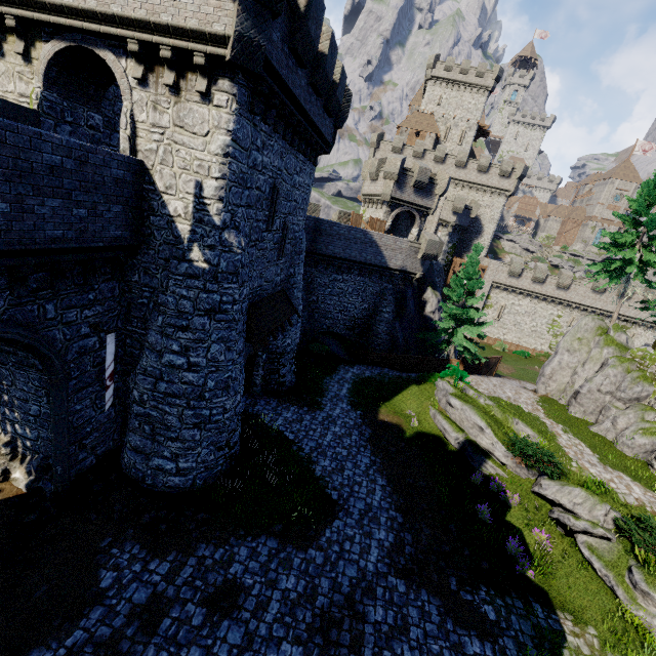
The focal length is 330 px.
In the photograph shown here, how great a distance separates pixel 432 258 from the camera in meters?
28.7

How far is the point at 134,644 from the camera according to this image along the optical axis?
800cm

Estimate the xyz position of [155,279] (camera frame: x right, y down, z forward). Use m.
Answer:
(-5.90, -1.66, 11.21)

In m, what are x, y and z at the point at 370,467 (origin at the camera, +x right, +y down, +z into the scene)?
(2.03, 6.68, 15.65)

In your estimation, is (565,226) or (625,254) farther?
(565,226)

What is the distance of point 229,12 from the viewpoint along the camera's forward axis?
8.22 meters

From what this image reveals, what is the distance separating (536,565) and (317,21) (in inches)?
817

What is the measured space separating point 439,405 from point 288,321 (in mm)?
11244

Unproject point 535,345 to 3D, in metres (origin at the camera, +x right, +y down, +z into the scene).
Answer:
(28.32, 2.45, 44.75)

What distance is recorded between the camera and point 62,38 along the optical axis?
9.58 metres

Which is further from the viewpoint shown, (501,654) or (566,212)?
(566,212)

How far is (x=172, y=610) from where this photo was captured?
8789 mm

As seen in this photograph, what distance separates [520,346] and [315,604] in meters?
44.6

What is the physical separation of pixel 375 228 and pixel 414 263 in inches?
201

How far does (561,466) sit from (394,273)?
18538mm

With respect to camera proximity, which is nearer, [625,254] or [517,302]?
[625,254]

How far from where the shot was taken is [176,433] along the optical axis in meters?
11.8

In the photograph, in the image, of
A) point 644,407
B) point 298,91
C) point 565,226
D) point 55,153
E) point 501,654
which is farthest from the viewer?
point 565,226

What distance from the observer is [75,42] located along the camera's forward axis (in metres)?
9.53

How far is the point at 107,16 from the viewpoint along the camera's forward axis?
28.9 ft

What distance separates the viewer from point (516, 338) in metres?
45.0

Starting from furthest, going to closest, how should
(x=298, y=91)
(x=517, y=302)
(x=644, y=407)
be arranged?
(x=517, y=302)
(x=644, y=407)
(x=298, y=91)

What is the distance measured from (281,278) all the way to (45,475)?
40.5 feet
